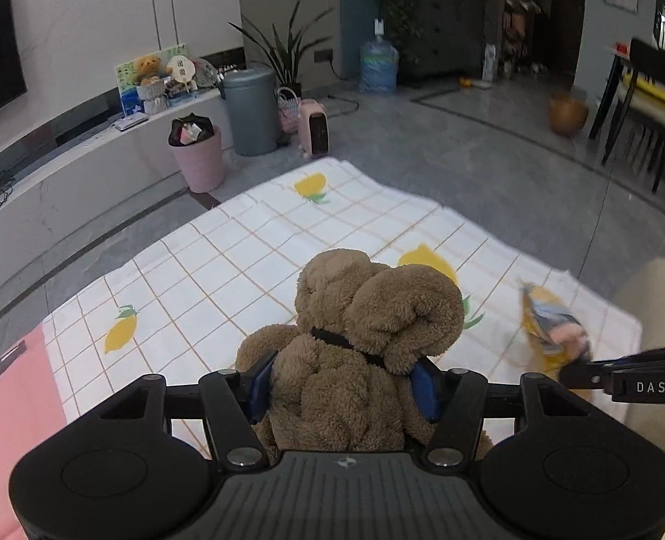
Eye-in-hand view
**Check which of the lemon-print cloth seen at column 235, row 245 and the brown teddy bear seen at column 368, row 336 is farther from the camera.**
the lemon-print cloth

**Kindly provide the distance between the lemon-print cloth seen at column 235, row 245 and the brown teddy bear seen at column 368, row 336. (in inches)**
13.1 in

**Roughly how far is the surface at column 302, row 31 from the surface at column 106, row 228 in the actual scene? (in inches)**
59.8 in

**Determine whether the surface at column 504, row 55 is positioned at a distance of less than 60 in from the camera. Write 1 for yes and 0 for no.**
0

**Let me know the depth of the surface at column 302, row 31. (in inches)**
65.8 in

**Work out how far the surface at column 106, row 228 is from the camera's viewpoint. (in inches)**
48.8 in

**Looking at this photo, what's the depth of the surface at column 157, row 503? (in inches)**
1.7 in

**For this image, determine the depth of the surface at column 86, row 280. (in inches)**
40.3 in

